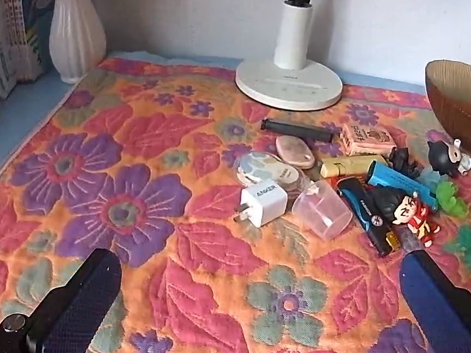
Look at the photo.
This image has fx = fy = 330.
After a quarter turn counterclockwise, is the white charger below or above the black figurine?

Below.

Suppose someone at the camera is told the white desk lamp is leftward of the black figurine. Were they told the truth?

Yes.

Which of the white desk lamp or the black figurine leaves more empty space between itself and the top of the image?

The black figurine.

